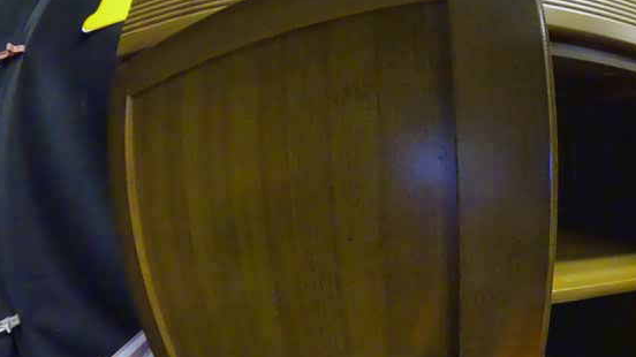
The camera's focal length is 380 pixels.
which farther point column 281, row 57 vs the shelf at column 627, row 267: the shelf at column 627, row 267
further back: point column 356, row 32 or point column 127, row 156: point column 127, row 156
farthest of point column 599, row 182 and point column 614, row 36: point column 599, row 182
farther object (point column 392, row 153 | point column 122, row 190): point column 122, row 190
direct distance the shelf at column 627, row 267–point column 599, row 182: 23.9 cm
